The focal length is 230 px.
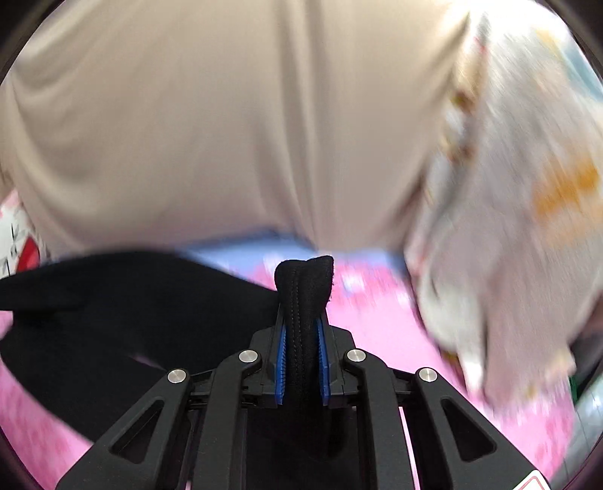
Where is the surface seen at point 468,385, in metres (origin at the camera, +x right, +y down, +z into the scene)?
(0.208, 0.165, 0.202)

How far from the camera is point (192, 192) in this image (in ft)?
1.236

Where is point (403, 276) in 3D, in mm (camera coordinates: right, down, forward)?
(164, 37, 353)

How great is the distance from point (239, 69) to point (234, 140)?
0.390 feet

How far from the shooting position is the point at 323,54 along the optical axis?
0.795 ft

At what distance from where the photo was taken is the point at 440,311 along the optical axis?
0.269 meters

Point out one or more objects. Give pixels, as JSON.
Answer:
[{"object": "black pants", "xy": [112, 302]}, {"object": "white patterned fleece blanket", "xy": [508, 225]}]

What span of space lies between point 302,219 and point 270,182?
0.301ft

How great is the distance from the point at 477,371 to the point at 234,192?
1.574 ft

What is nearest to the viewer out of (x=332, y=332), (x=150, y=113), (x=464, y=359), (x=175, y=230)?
(x=332, y=332)

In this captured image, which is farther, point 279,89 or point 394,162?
point 394,162

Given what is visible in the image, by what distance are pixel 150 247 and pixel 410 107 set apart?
2.035ft

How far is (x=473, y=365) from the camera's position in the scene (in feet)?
0.716

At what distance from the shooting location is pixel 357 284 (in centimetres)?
34.7

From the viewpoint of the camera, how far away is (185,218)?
0.424 metres

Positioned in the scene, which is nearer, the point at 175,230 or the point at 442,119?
the point at 442,119

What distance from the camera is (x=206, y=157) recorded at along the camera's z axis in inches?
13.31

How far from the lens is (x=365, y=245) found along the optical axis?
1.394 ft
